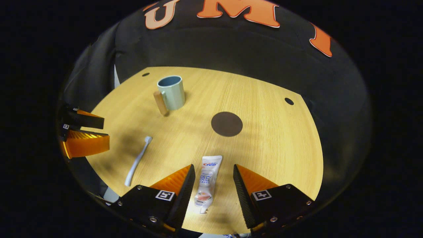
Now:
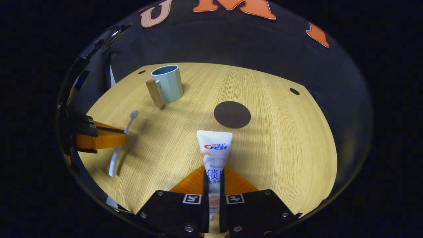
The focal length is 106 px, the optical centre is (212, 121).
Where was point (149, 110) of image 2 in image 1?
[155, 117]
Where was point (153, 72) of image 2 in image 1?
[159, 83]
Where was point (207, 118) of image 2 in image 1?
[205, 127]
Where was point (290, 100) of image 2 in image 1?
[282, 111]
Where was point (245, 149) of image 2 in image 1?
[234, 155]
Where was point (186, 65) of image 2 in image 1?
[188, 71]
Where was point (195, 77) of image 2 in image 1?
[196, 85]
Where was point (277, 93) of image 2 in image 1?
[271, 103]
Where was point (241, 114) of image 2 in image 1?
[234, 124]
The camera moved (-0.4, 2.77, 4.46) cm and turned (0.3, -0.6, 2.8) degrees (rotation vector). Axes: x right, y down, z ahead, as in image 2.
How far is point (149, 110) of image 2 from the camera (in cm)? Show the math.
Same point in image 1: (155, 117)
Lens distortion: too large to triangulate
Estimated depth ≈ 25.0 cm
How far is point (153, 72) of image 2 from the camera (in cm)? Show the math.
Same point in image 1: (159, 83)
Lens distortion: too large to triangulate
Estimated depth ≈ 22.3 cm
